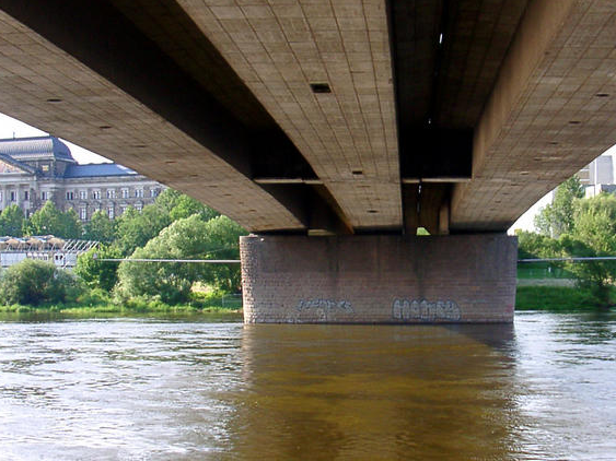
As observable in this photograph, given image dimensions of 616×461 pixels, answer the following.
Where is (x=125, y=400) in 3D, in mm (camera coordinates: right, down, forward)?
(-3640, 3394, 18497)

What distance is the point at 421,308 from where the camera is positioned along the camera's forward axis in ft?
128

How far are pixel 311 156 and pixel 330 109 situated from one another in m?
4.87

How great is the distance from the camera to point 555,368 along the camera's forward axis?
23244 mm

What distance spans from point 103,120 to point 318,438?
322 inches

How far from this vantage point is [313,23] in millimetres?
12604

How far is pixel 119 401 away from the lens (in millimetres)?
18407

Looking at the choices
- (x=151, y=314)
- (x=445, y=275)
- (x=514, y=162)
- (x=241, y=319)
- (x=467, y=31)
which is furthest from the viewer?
(x=151, y=314)

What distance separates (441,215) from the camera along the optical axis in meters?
38.2

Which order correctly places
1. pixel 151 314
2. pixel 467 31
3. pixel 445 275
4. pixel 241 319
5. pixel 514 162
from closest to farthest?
pixel 467 31
pixel 514 162
pixel 445 275
pixel 241 319
pixel 151 314

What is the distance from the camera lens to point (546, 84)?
14795 millimetres

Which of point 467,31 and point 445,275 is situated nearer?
point 467,31

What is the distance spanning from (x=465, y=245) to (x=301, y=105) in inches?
875

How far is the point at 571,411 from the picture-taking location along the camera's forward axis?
1641cm

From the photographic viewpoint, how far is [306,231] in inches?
1560

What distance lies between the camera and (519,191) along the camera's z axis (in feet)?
90.2

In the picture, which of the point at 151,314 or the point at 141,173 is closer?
the point at 141,173

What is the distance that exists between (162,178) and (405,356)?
858 cm

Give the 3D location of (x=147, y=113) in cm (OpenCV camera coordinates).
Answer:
(-298, -219, 1726)

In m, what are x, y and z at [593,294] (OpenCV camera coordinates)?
(19.04, 4.27, 60.67)

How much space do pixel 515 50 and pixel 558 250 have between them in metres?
55.6

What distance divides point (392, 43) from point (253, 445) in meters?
6.46

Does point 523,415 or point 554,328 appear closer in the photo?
point 523,415
